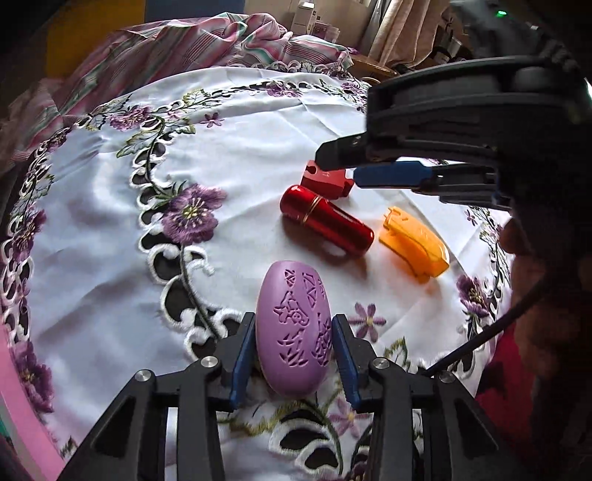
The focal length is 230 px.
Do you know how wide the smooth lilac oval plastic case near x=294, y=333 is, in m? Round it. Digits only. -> 0.04
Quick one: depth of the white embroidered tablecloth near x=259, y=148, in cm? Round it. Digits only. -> 21
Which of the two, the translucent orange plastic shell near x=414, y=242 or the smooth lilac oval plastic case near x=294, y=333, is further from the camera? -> translucent orange plastic shell
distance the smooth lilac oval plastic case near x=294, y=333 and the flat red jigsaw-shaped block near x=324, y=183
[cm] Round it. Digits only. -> 13
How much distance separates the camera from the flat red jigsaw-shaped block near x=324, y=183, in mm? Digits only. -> 187
